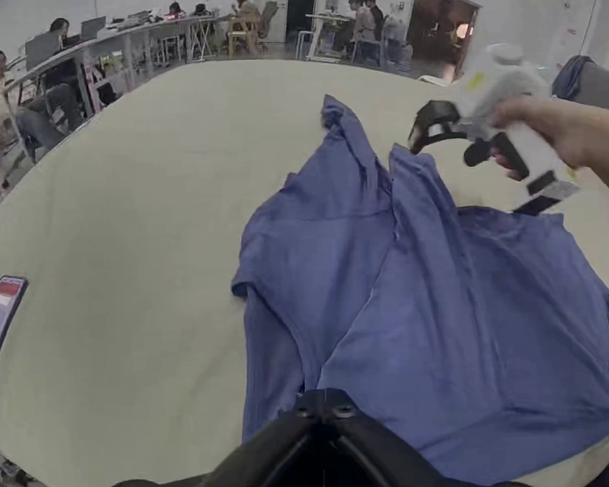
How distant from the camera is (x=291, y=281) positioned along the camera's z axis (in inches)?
9.97

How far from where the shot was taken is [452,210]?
34.2 centimetres

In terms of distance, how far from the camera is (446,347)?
21.2cm

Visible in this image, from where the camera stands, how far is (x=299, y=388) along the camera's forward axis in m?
0.19

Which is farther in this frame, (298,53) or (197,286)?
(298,53)

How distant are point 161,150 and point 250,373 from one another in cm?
43.6

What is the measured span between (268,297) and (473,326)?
20.2cm

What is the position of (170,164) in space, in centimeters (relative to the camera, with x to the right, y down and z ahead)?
(-22.2, -13.5, 41.1)

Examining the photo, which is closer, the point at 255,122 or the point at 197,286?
the point at 197,286

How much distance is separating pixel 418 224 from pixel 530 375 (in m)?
0.22

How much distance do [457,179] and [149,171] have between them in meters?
0.53

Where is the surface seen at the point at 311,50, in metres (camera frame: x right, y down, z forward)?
(0.064, -2.947, 3.511)

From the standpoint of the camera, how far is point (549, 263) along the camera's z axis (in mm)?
301

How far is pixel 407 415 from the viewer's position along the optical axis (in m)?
0.17

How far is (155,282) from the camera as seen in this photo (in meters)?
0.25

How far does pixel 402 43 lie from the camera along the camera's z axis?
445.5 cm

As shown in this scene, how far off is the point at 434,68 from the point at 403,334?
22.939ft

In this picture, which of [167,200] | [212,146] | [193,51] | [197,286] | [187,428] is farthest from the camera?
[193,51]

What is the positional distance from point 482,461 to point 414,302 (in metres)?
0.16

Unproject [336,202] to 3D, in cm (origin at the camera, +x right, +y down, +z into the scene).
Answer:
(4.0, -5.3, 34.4)

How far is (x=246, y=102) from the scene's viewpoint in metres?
0.63

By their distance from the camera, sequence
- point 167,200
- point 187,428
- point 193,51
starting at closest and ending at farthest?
point 187,428, point 167,200, point 193,51

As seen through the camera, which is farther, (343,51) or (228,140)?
(343,51)
